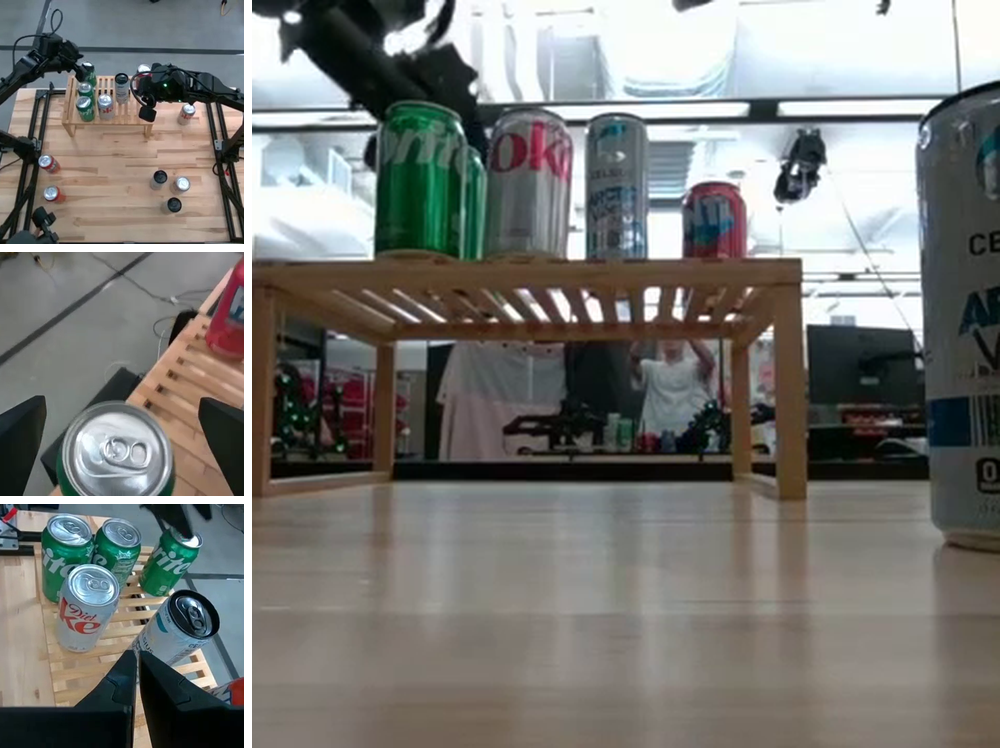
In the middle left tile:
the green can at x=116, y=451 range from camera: 11.8 centimeters
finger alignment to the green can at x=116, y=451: 0.3 centimeters left; 2.5 centimeters down
